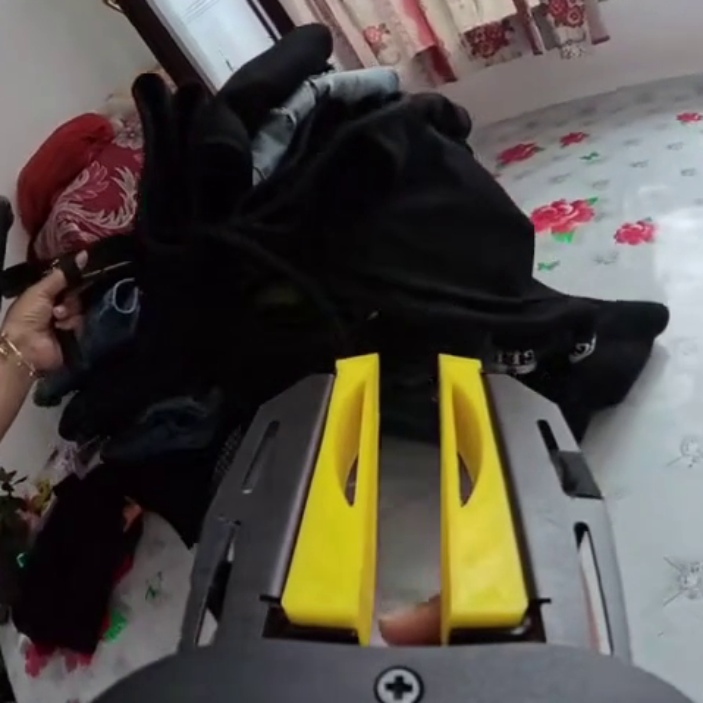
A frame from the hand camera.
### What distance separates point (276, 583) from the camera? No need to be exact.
6 cm or so.

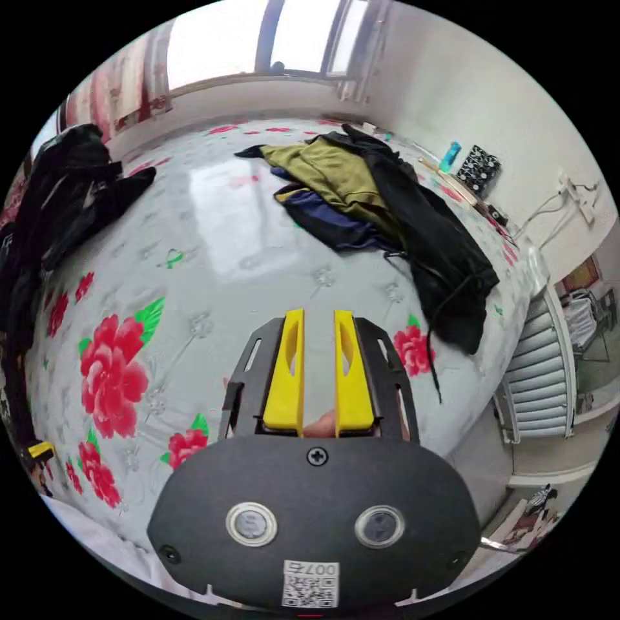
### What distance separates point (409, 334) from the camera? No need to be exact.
23 cm or so.

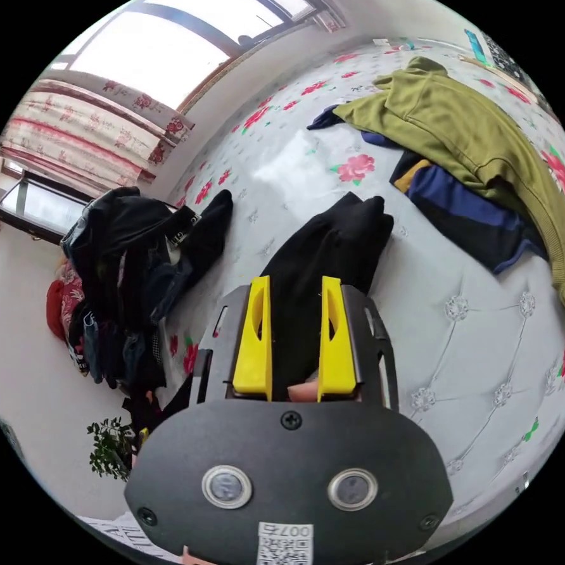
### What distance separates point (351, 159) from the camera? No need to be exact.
30 cm or so.

